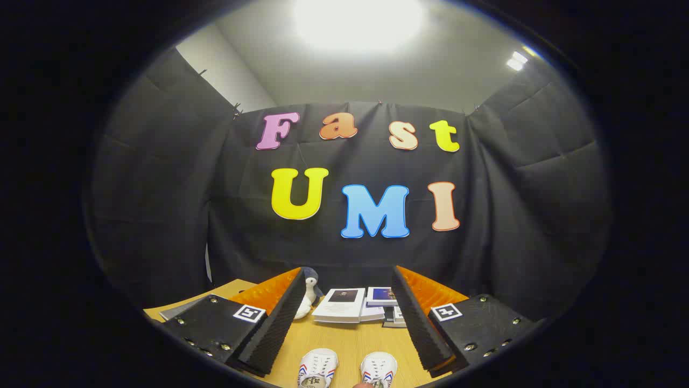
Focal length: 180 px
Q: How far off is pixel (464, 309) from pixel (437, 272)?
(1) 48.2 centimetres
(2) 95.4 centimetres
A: 2
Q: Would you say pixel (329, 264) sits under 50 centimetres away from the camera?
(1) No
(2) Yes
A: 1
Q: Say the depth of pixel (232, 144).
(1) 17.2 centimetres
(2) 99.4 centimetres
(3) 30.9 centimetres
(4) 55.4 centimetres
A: 2
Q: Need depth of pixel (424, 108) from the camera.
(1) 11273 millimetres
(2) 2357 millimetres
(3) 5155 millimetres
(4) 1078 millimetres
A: 4
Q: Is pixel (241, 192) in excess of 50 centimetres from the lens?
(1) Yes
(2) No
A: 1
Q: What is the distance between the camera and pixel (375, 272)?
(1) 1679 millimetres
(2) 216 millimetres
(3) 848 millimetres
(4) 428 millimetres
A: 3
